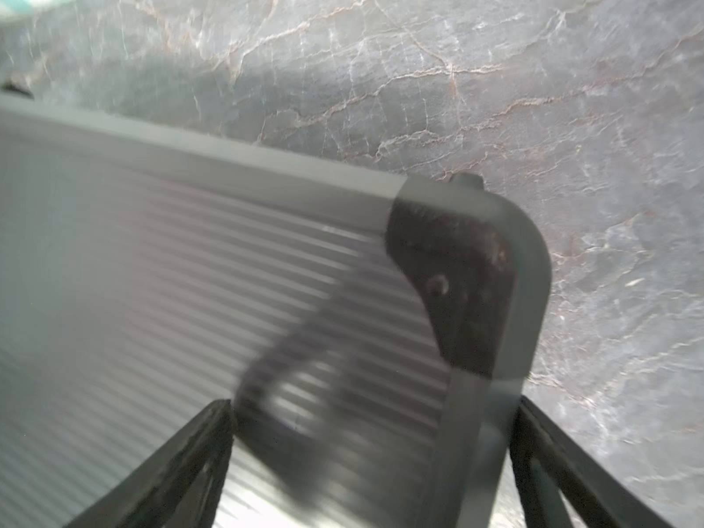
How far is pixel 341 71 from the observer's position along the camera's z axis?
8.44 inches

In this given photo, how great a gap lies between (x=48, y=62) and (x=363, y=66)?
33.2 cm

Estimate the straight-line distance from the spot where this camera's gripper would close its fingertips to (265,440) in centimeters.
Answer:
3.5

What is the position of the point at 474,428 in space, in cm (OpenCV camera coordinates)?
(3.4, 4.3, 8.2)

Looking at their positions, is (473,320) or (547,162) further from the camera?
(547,162)

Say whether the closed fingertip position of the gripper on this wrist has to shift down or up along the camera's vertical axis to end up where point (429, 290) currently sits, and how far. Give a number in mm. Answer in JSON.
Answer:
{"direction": "up", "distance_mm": 41}

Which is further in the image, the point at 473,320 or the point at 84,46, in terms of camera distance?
the point at 84,46

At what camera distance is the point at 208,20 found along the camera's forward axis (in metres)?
0.254

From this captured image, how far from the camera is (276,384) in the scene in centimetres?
10.1

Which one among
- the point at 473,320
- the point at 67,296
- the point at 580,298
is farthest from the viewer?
the point at 580,298

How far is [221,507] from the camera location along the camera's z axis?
105 mm

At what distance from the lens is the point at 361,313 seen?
0.094m

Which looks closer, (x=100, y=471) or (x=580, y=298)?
(x=100, y=471)

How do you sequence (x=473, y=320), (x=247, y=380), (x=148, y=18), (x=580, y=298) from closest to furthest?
(x=473, y=320)
(x=247, y=380)
(x=580, y=298)
(x=148, y=18)

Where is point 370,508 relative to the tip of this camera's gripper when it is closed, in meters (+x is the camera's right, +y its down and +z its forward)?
(0.001, 0.020, -0.006)

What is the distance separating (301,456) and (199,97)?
264 mm

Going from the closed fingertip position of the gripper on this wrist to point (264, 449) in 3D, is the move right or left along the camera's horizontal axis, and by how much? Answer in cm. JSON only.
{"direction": "left", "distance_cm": 3.4}

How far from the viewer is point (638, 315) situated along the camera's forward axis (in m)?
0.152

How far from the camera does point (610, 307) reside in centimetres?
15.6

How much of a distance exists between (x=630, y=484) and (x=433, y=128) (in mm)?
214

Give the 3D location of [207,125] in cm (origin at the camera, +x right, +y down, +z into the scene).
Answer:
(-11.8, -10.6, 24.4)

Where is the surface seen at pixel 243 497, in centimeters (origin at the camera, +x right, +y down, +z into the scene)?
(-3.6, 7.3, 10.3)

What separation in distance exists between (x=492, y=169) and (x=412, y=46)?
0.330 feet

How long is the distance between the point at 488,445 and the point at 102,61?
40.8 cm

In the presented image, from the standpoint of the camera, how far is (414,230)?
0.090 m

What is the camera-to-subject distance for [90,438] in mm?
122

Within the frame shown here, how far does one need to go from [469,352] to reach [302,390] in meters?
0.054
